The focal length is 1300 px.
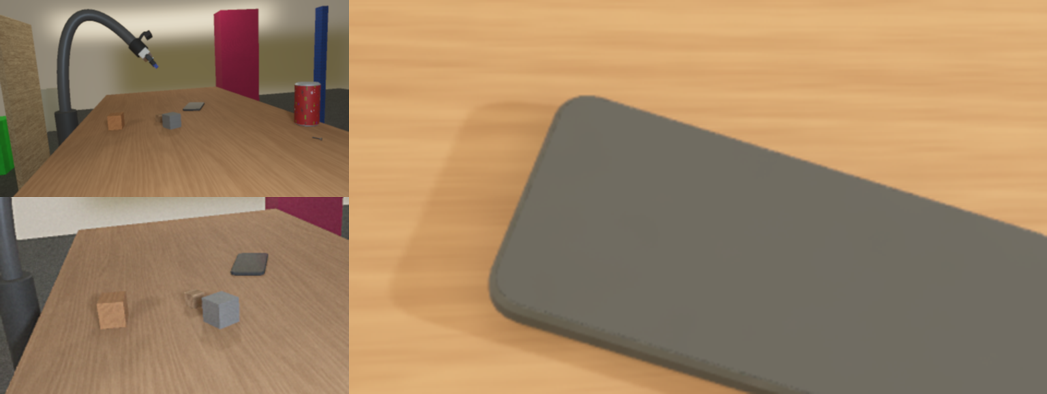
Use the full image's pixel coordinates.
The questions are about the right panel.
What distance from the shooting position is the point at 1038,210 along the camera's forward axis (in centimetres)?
38.3

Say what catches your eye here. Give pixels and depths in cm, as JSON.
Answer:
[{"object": "phone", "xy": [788, 283], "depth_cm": 34.8}]

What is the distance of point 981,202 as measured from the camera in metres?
0.382

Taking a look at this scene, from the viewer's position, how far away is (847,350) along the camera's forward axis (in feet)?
1.114

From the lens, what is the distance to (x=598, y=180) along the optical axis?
14.06 inches

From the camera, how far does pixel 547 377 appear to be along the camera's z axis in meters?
0.332
